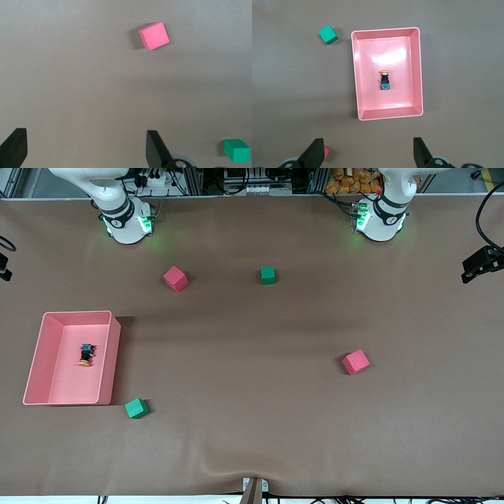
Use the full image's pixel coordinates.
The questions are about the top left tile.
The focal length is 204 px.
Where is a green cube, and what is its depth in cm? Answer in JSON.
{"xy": [237, 150], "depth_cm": 62.0}
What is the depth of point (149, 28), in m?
0.551
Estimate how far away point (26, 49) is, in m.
0.627
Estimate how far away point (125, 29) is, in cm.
60.7
